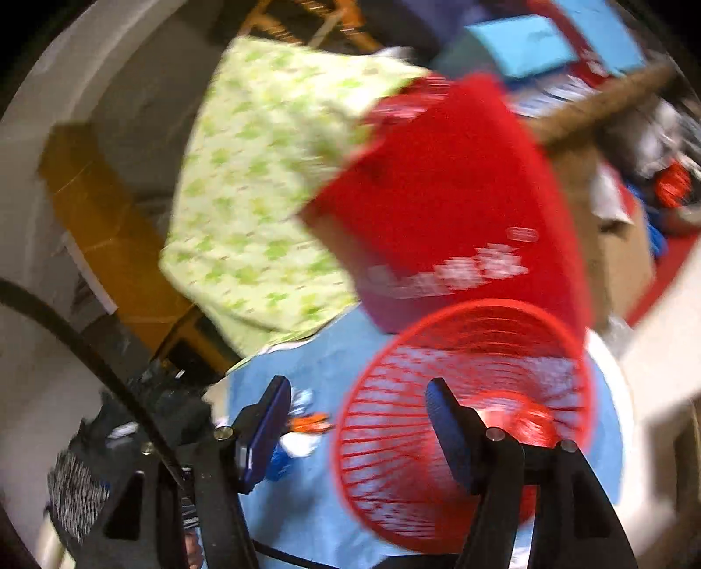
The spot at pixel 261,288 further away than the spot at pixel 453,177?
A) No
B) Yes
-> B)
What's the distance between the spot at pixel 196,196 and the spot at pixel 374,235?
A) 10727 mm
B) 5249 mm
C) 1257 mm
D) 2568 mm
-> C)
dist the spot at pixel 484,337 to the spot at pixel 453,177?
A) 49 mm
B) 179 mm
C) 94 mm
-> B)
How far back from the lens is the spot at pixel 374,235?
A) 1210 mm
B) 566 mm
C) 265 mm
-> C)
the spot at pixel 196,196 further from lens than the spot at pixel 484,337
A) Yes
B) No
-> A)
